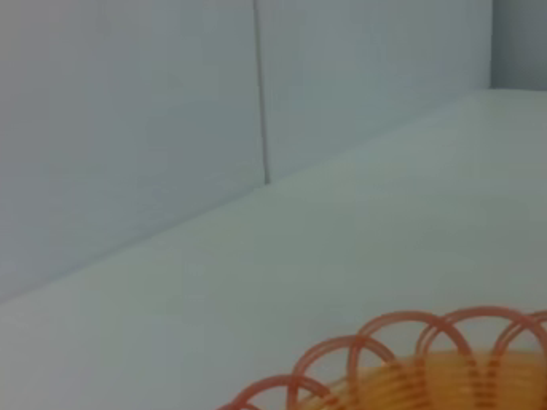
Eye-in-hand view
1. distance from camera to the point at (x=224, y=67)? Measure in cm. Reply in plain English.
I'd estimate 63.1 cm.
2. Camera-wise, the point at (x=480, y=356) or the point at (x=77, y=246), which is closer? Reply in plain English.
The point at (x=480, y=356) sits closer.
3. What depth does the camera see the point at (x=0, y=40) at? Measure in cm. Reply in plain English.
Approximately 48.5 cm.
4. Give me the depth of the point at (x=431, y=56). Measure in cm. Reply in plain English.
Maybe 86.5 cm.
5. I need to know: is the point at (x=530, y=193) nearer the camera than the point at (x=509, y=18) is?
yes
